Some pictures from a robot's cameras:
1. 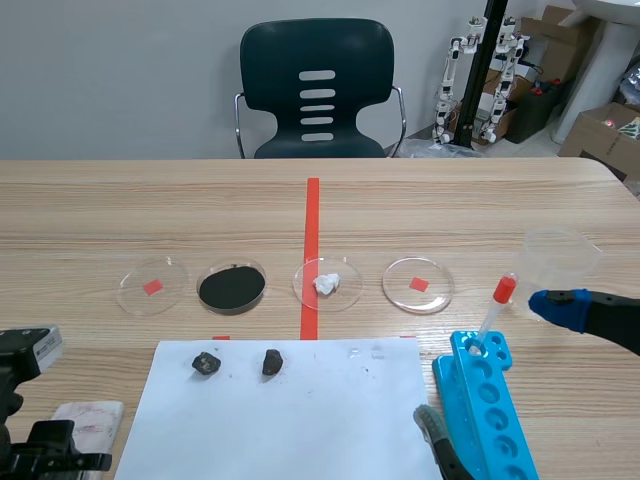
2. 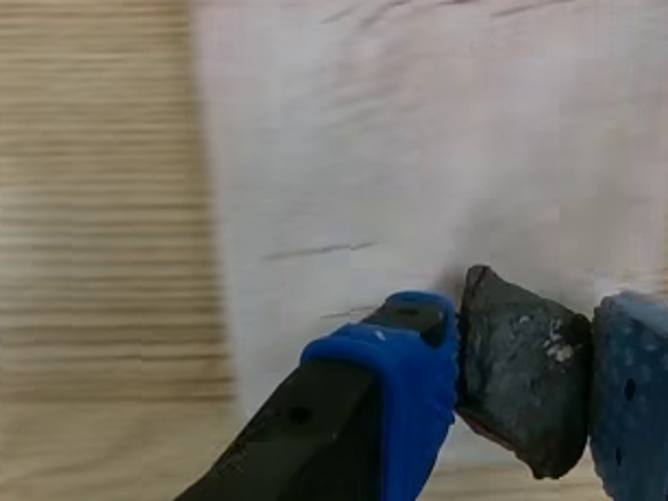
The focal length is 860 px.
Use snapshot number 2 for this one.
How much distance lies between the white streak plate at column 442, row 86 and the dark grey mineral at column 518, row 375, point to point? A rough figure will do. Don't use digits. five centimetres
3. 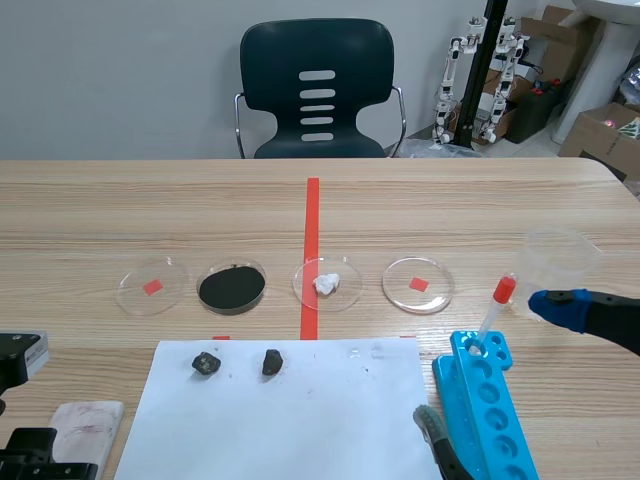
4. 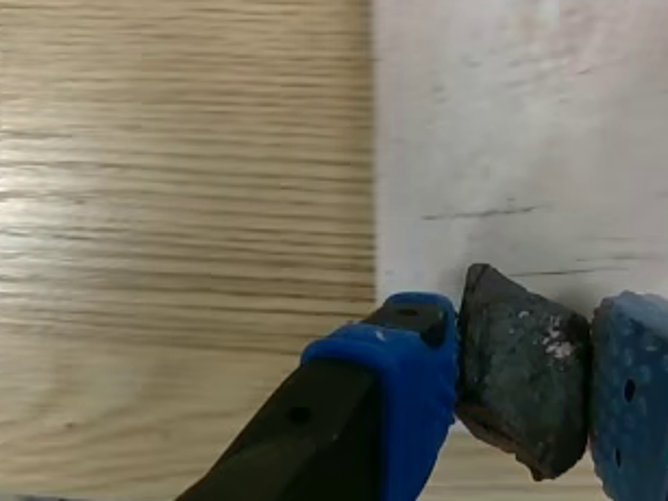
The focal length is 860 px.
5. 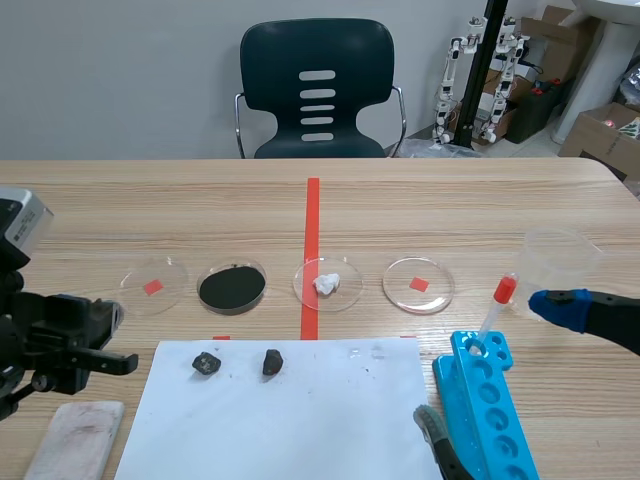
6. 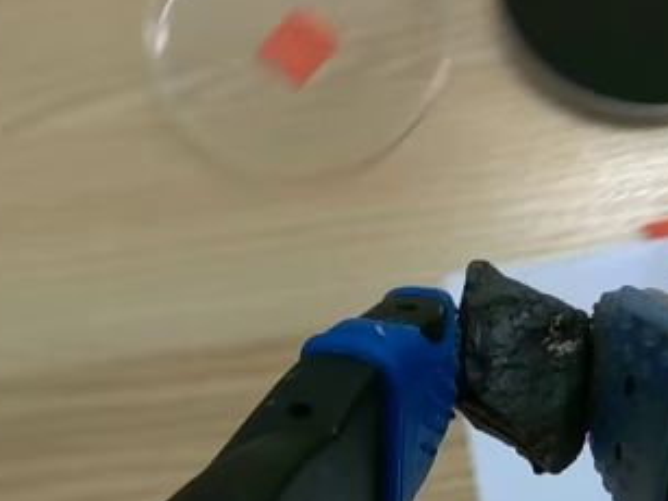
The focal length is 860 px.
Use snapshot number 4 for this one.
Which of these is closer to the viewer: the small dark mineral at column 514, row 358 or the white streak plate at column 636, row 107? the white streak plate
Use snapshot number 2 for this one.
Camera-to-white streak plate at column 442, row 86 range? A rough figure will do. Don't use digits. eleven centimetres
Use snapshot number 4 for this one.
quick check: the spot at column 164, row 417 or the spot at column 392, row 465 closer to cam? the spot at column 392, row 465
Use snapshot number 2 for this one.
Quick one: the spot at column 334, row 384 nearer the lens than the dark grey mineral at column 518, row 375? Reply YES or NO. YES
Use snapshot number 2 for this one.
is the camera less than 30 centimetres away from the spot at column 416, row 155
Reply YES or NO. YES
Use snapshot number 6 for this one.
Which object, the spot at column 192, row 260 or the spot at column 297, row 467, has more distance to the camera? the spot at column 192, row 260
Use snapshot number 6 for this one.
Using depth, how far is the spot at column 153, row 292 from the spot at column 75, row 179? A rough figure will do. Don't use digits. four centimetres
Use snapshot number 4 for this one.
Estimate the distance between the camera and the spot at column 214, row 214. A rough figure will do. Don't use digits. fourteen centimetres
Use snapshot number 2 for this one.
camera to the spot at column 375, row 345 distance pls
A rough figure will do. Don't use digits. twelve centimetres
